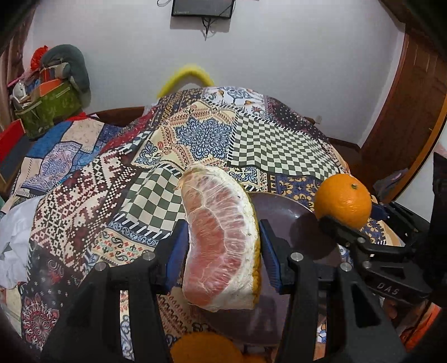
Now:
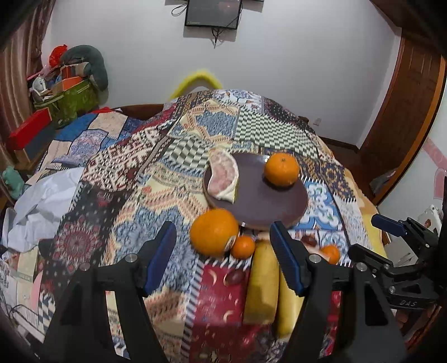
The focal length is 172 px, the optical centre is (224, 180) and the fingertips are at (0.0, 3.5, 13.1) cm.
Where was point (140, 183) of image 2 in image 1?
[87, 265]
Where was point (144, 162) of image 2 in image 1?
[96, 218]
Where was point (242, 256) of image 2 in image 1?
out of view
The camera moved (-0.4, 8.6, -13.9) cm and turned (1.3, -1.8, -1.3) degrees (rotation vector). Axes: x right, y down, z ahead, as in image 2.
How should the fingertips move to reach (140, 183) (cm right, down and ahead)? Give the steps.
Match in image 1: (87, 265)
Lens distortion: too large to triangulate
Depth ≈ 25.7 cm
Right of the camera ≈ -13.7 cm
Down from the camera ≈ 0.6 cm
Offset = (right, down, depth) - fingertips = (-13.7, 0.6, 25.7) - (0.0, 3.5, 13.1) = (-13.7, -2.9, 12.6) cm
Would closing now pinch that exact spot? no
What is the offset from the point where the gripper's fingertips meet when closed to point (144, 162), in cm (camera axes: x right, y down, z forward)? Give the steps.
Match in image 1: (96, 218)
Lens distortion: too large to triangulate
Depth ≈ 31.7 cm
Right of the camera ≈ -15.8 cm
Down from the camera ≈ -3.6 cm
Offset = (right, down, depth) - fingertips = (-15.8, -3.6, 31.7) - (0.0, 3.5, 13.1) = (-15.8, -7.1, 18.6) cm
Would closing now pinch that exact spot? no
